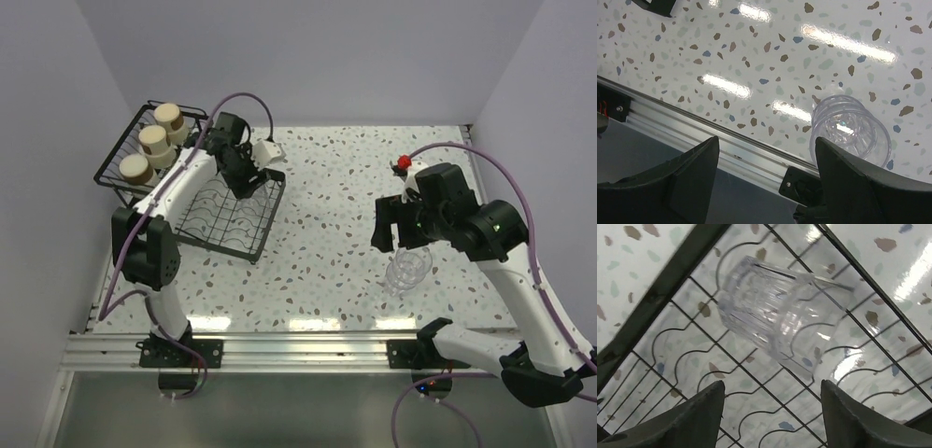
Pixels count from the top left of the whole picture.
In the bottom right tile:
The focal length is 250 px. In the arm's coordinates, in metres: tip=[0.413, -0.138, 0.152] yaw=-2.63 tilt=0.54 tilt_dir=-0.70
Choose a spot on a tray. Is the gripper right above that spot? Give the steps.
Tray: at (789, 432)
Spot straight below the gripper: (803, 324)
Gap right in the picture ~ -0.014 m
Gap up in the picture ~ -0.152 m
Picture right, in the arm's axes = (cos(yaw), sin(yaw)) = (cos(-2.63), sin(-2.63)) = (-0.872, -0.490)
Picture up, in the arm's axes = (-sin(yaw), cos(yaw)) = (0.490, -0.872)
Move = gap right * picture right + gap up * picture up = -0.014 * (-0.872, -0.490) + (-0.152) * (0.490, -0.872) = (-0.062, 0.139) m
Goal = tip + move = (0.413, -0.138) + (-0.062, 0.139) = (0.351, 0.001) m
Length of the move = sqrt((-0.062)**2 + 0.139**2) = 0.152 m
Lined up (within 0.02 m)? 0.152 >= 0.02, so no
